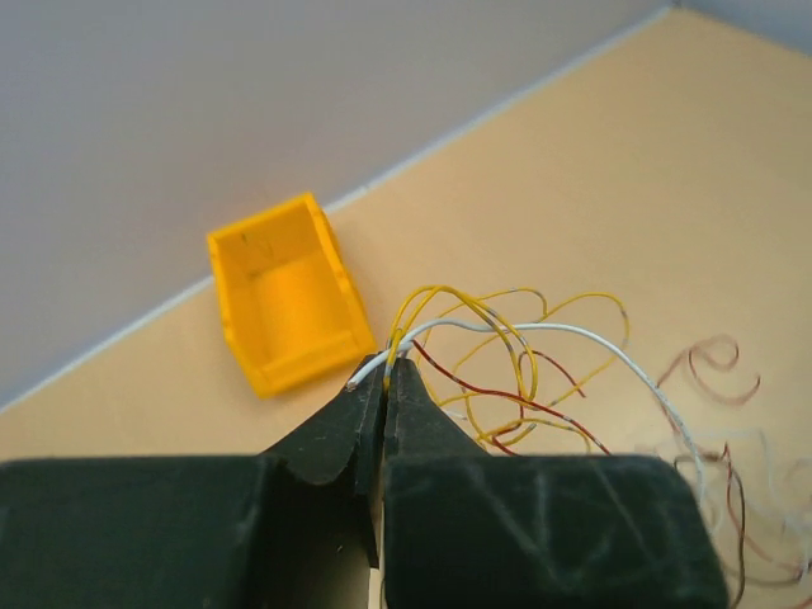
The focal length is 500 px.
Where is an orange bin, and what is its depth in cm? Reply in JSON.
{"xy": [286, 298], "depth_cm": 54.9}
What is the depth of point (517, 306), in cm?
49.2
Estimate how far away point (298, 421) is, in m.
0.470
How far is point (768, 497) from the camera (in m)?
0.362
